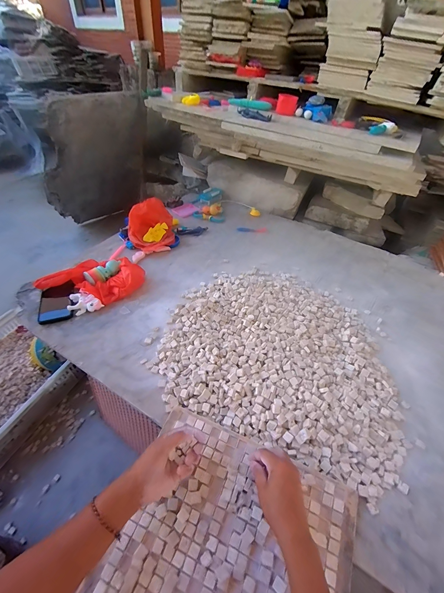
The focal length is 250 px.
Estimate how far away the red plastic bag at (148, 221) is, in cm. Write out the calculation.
Endpoints: (151, 197), (151, 253)
True span ~ 20.3 cm
Apparent span = 253 - 197 = 56 px
Distance = focal length * true span / apparent span = 250 * 20.3 / 56 = 90.6 cm
